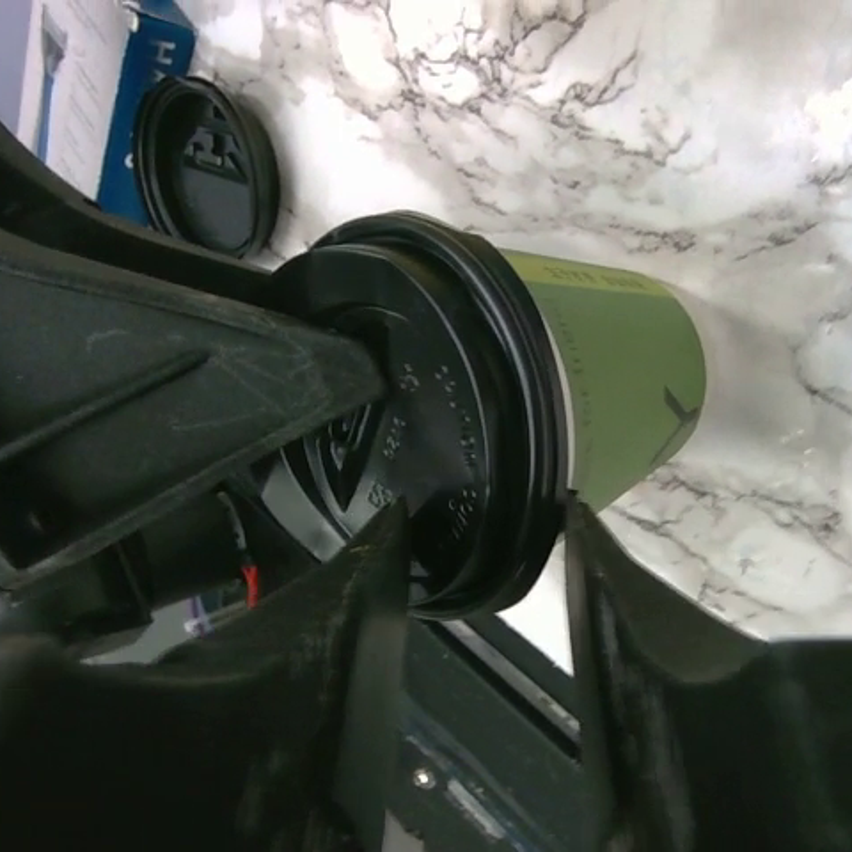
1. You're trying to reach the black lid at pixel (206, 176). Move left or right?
left
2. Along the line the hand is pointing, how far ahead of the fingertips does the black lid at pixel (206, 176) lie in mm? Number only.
247
